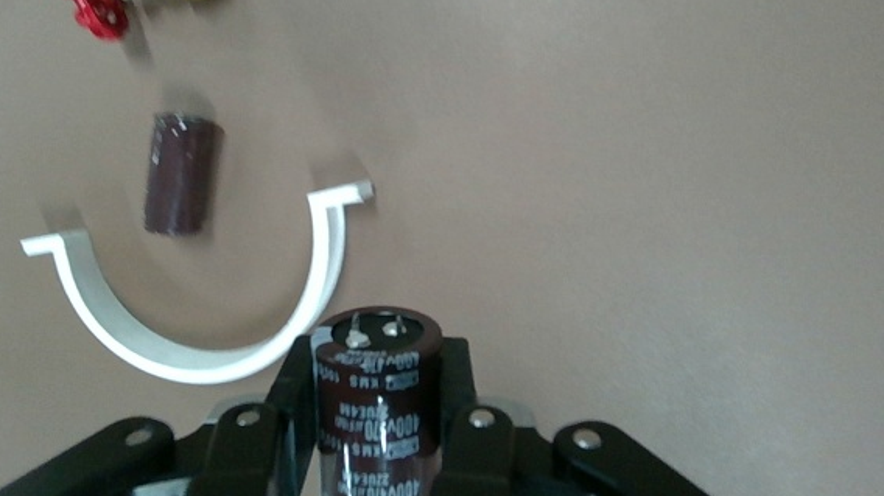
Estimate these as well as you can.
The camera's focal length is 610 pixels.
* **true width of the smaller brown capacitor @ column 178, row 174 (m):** 0.036
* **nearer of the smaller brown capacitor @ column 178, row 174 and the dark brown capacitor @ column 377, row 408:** dark brown capacitor
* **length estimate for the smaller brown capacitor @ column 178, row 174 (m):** 0.062
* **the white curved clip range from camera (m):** 0.324
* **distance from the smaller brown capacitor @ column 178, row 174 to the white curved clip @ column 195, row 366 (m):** 0.105
